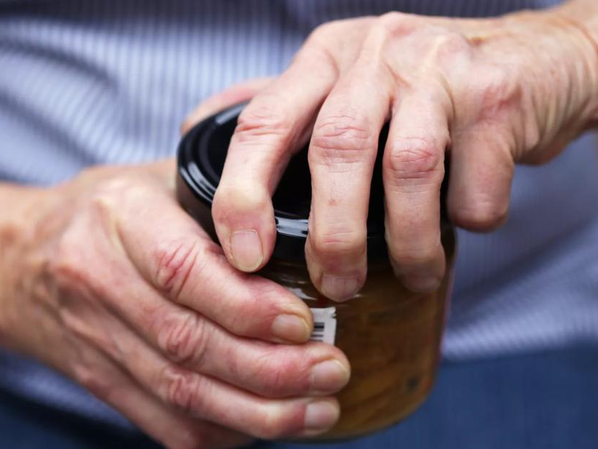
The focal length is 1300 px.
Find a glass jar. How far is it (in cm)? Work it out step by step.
Location: (357, 322)
Edges: (204, 121), (427, 394)
Size in pixels = sqrt((427 - 204)**2 + (394 - 121)**2) = 353 px
Real size ~ 9.3 cm
Distance = focal length * real size / size in pixels = 1300 * 9.3 / 353 = 34.2 cm
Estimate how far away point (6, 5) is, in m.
0.455
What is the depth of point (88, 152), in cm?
44.1
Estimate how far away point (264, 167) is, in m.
0.333
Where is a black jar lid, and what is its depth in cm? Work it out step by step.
Location: (285, 195)
Edges: (178, 157), (443, 214)
Size in pixels = sqrt((443 - 178)**2 + (214 - 157)**2) = 271 px
Real size ~ 7.2 cm
Distance = focal length * real size / size in pixels = 1300 * 7.2 / 271 = 34.5 cm
